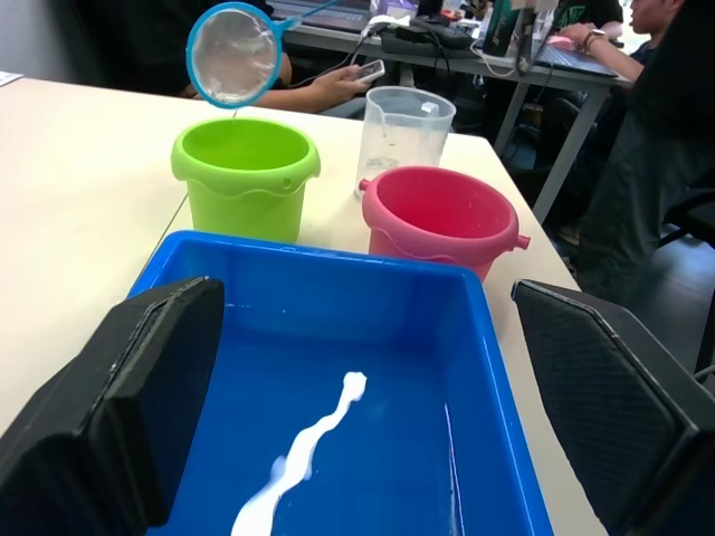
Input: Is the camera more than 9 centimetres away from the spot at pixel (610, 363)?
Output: Nope.
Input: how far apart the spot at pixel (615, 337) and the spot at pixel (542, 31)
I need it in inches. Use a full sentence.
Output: The actual distance between the spot at pixel (615, 337) and the spot at pixel (542, 31) is close to 52.0 inches.
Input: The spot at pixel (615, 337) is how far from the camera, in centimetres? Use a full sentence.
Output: The depth of the spot at pixel (615, 337) is 6.7 centimetres.
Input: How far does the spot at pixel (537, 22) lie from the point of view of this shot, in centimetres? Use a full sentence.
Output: The distance from the camera to the spot at pixel (537, 22) is 108.6 centimetres.
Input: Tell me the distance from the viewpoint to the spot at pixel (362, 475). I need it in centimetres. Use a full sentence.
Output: Looking through the camera, the spot at pixel (362, 475) is about 21.5 centimetres away.
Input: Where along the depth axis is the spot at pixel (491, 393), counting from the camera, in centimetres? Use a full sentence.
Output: The range from the camera to the spot at pixel (491, 393) is 19.2 centimetres.
